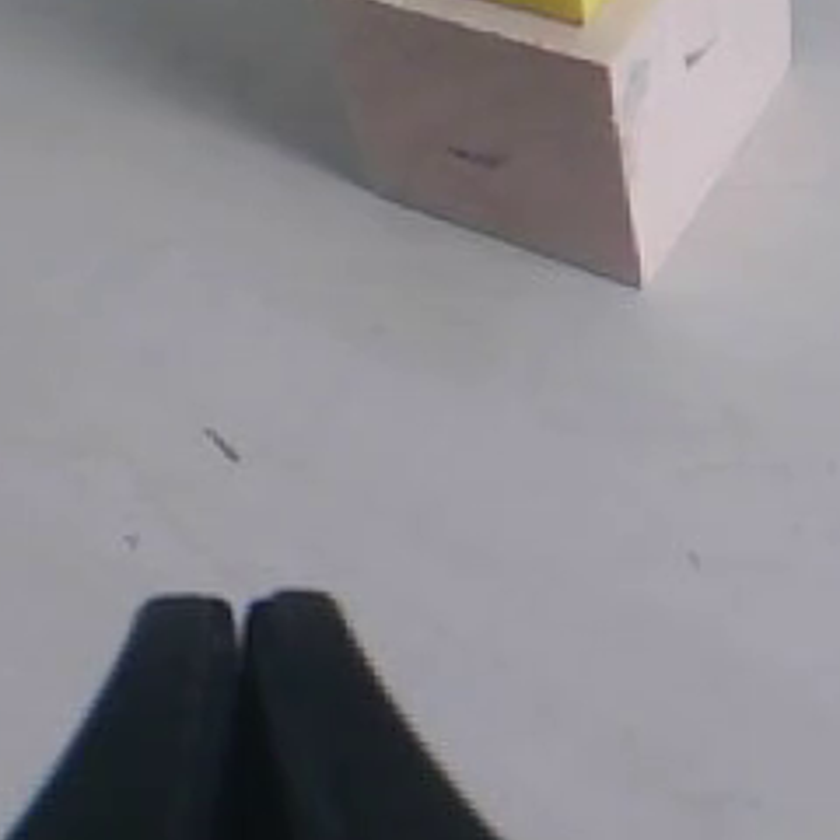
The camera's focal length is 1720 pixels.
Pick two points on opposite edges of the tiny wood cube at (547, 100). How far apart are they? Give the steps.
True size ≈ 11.0 cm
Edge pixels: (364, 163), (788, 18)
Apparent size = √((788 - 364)² + (163 - 18)²) = 448 px
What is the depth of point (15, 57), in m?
0.539
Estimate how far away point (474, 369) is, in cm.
41.6
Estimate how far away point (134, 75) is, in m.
0.517
